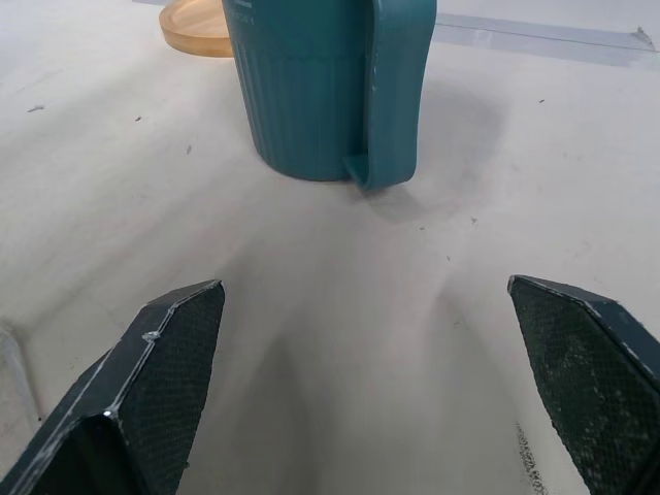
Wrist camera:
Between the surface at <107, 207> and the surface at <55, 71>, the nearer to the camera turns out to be the surface at <107, 207>.
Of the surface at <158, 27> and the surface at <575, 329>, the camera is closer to the surface at <575, 329>.
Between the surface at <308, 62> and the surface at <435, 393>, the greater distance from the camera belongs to the surface at <308, 62>.
